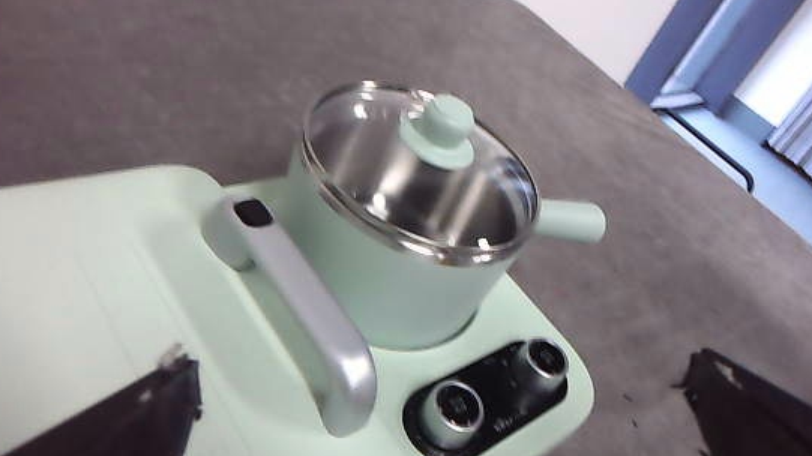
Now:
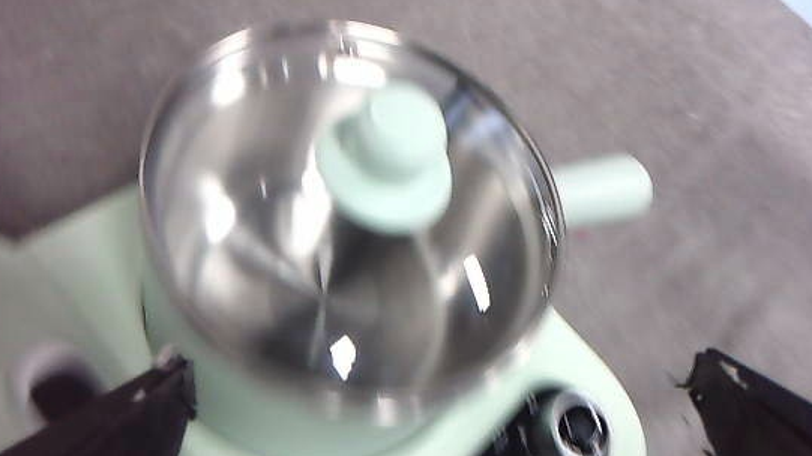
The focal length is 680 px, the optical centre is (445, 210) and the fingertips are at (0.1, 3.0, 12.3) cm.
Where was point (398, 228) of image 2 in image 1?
[443, 166]
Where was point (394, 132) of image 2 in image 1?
[447, 111]
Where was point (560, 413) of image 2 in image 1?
[532, 346]
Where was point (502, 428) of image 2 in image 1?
[491, 353]
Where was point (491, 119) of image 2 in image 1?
[500, 149]
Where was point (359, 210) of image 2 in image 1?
[421, 155]
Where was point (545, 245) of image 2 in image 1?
[527, 209]
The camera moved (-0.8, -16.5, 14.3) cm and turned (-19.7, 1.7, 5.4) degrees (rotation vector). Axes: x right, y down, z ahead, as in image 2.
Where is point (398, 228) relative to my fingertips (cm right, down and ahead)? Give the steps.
In image 1: (443, 166)
Lens distortion: small
Corrected for the turn = (443, 166) rotated by (19.7, -1.7, -5.4) degrees = (405, -83)
Shift in y = -83 − 228 = -311 px
Pixels from centre = -83 − 210 = -293 px
Depth = (focal length × move down − pixels from centre × move ahead) / shift = (680 × (-16.5) − (-293) × 14.3) / (-311) = (-11220 − (-4189.9)) / (-311) = -7030.1 / (-311) = 22.6 cm
Right of the camera = (x − centre x) × depth / focal length = (398 − 445) × 22.6 / 680 = -1.6 cm
Down from the camera = (y − centre y) × depth / focal length = (228 − 210) × 22.6 / 680 = 0.6 cm
From the fingertips = (right, down, depth) − fingertips = (-1.6, 0.6, 22.6) − (0.1, 3.0, 12.3) = (-1.7, -2.4, 10.3) cm
Is that point where the fingertips would close? no
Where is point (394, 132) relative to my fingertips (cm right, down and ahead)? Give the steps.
In image 1: (447, 111)
Lens distortion: small
Corrected for the turn = (447, 111) rotated by (19.7, -1.7, -5.4) degrees = (403, -150)
Shift in y = -150 − 132 = -282 px
Pixels from centre = -150 − 210 = -360 px
Depth = (focal length × move down − pixels from centre × move ahead) / shift = (680 × (-16.5) − (-360) × 14.3) / (-282) = (-11220 − (-5148)) / (-282) = -6072 / (-282) = 21.5 cm
Right of the camera = (x − centre x) × depth / focal length = (394 − 445) × 21.5 / 680 = -1.6 cm
Down from the camera = (y − centre y) × depth / focal length = (132 − 210) × 21.5 / 680 = -2.5 cm
From the fingertips = (right, down, depth) − fingertips = (-1.6, -2.5, 21.5) − (0.1, 3.0, 12.3) = (-1.7, -5.5, 9.2) cm
Is that point where the fingertips would close? no
